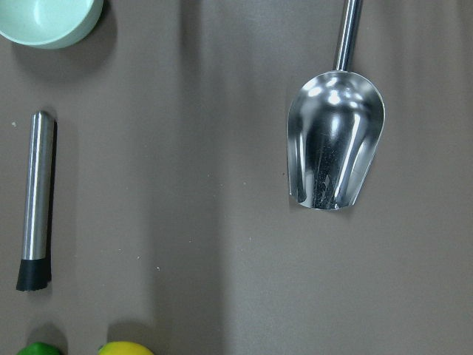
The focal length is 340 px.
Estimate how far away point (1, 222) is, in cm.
41.6
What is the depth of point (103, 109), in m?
0.408
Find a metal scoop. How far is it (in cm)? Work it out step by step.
Pixel: (335, 120)
Opposite edges: (299, 92), (383, 119)
Size in the image = √((383 - 299)² + (119 - 92)²) = 88 px
Physical size ≈ 8.8 cm
Distance = focal length × physical size / size in the image = 340 × 8.8 / 88 = 34.0 cm
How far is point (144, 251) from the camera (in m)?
0.400
